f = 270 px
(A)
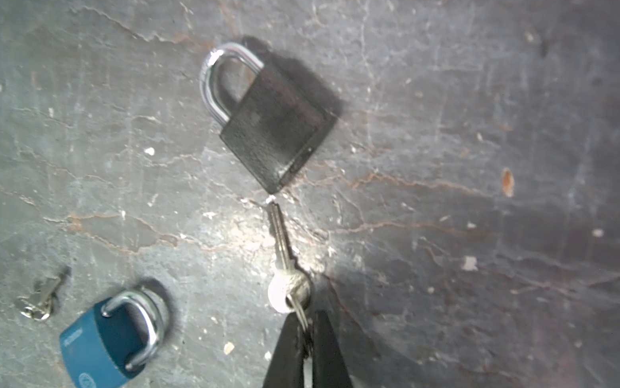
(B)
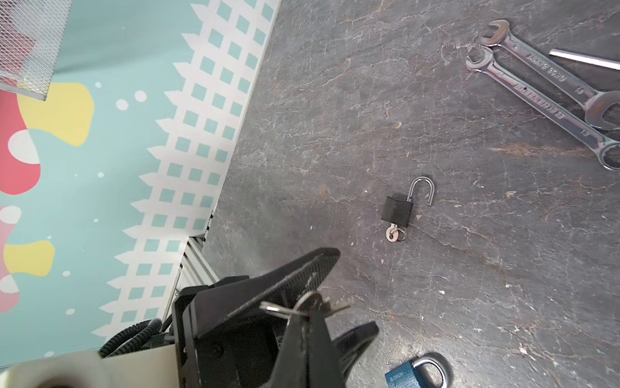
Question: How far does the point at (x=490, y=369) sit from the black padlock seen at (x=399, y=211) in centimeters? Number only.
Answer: 15.5

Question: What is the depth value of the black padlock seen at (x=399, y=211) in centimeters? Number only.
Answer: 31.4

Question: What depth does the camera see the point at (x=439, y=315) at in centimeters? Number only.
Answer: 28.3

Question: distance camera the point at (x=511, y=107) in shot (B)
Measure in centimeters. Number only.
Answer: 26.2

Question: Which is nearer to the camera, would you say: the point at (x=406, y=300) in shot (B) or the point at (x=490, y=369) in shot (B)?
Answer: point at (x=490, y=369) in shot (B)

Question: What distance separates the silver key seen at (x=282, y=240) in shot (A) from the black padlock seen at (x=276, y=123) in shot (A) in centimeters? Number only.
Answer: 4.2

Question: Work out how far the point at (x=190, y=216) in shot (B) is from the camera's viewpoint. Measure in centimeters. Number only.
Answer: 69.2

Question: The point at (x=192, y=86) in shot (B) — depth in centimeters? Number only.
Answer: 59.5

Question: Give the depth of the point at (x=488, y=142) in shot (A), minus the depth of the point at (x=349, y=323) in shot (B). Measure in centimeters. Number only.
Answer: -27.5

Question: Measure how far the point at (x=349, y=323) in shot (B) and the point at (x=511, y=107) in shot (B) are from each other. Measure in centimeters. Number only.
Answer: 29.4

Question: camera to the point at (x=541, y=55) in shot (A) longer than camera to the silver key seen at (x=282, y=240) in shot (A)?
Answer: no

